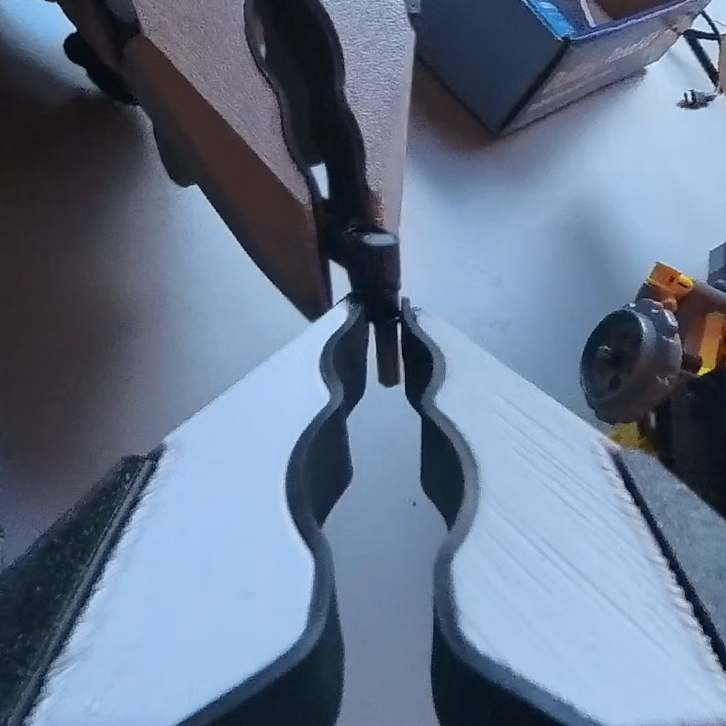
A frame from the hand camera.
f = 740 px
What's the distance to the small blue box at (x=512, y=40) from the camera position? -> About 13.0 inches
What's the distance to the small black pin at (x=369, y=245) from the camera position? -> About 5.6 inches
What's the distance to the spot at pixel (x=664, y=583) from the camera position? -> About 3.0 inches
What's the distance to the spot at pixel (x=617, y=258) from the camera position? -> About 13.9 inches
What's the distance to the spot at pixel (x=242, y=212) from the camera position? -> About 5.9 inches
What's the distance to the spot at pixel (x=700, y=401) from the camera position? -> About 9.1 inches
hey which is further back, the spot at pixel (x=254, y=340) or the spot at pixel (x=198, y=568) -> The spot at pixel (x=254, y=340)
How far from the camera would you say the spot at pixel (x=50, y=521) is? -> About 6.9 inches
